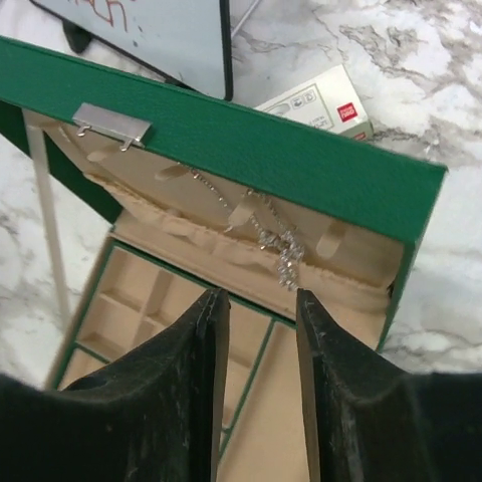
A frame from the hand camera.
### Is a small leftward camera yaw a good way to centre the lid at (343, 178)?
no

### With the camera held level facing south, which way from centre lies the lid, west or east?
west

